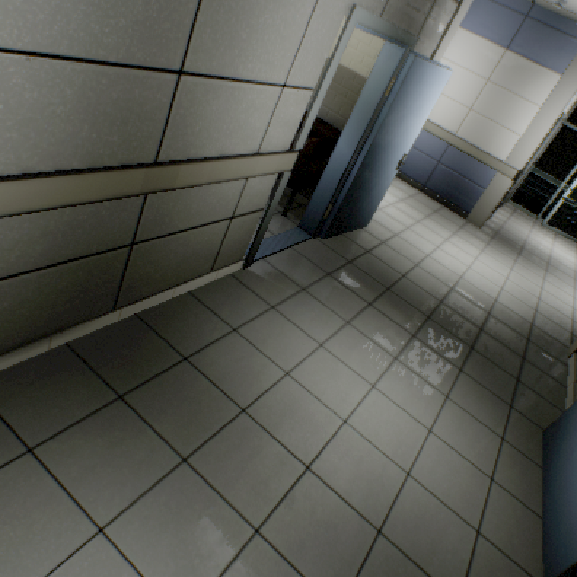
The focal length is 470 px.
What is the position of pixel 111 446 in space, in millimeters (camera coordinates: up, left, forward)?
(-772, 867, 2373)

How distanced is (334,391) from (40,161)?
230cm

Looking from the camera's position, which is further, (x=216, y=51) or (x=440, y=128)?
(x=440, y=128)

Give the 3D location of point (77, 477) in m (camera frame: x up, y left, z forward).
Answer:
(-0.85, 0.95, 2.20)

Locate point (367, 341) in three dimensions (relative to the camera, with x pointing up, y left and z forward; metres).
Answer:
(-0.44, -0.68, 3.95)

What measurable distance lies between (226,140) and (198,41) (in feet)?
2.29

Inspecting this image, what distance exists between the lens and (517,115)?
23.7 ft

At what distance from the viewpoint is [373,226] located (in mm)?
6109

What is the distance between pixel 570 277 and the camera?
310 inches

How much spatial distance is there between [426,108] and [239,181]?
2.81m

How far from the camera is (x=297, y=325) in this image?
3745mm

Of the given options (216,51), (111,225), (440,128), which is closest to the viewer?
(216,51)

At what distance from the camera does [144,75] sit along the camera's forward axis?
203cm

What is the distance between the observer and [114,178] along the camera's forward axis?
2.20 metres

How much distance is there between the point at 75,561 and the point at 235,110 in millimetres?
2309

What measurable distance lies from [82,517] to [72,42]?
1916 mm

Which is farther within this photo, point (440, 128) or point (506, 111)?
point (440, 128)

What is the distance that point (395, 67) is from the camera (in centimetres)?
408

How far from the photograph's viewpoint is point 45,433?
2298mm

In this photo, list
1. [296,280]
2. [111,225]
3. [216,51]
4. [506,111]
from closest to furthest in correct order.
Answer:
[216,51]
[111,225]
[296,280]
[506,111]

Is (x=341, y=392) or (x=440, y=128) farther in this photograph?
(x=440, y=128)

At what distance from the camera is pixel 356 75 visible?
16.9 ft

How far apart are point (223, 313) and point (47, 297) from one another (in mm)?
1317
